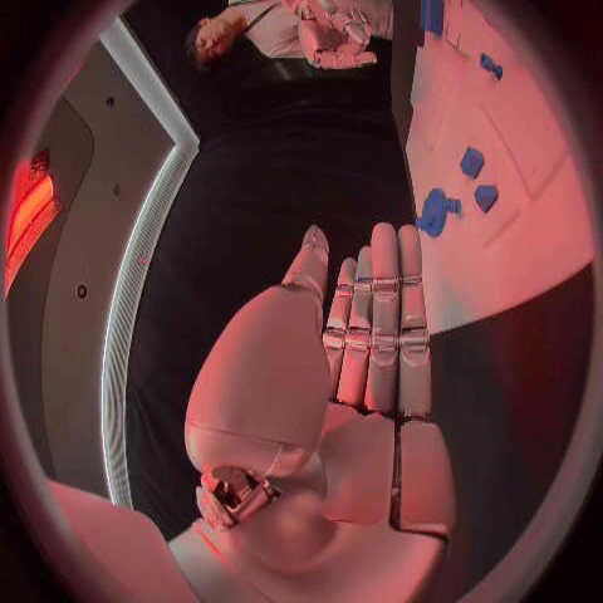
### Can you tell how far the point at (442,205) is from the camera? Use a full sentence.
The distance from the camera to the point at (442,205) comes out to 17.6 cm.

### Can you tell how far the point at (275,118) is from the camera? Use a full sentence.
The distance from the camera to the point at (275,118) comes out to 97.7 cm.

### Can you tell how far the point at (162,253) is from the camera? Use a full sentence.
The distance from the camera to the point at (162,253) comes out to 108.4 cm.

### Can you tell how far the point at (258,137) is from the camera? Use a full sentence.
The distance from the camera to the point at (258,137) comes out to 98.0 cm.

### Can you tell how far the point at (162,364) is from the camera? Use a full sentence.
The distance from the camera to the point at (162,364) comes out to 82.8 cm.

### Can you tell how far the point at (180,313) is from the camera? Use a full sentence.
The distance from the camera to the point at (180,313) comes out to 85.0 cm.

### How much distance separates the camera from the point at (328,214)? Use a full sentence.
From the viewpoint of this photo, the point at (328,214) is 66.4 cm away.

### how far between the point at (258,137) and the point at (275,118)
Use a full sentence.
The point at (275,118) lies at a distance from the point at (258,137) of about 18.9 cm.

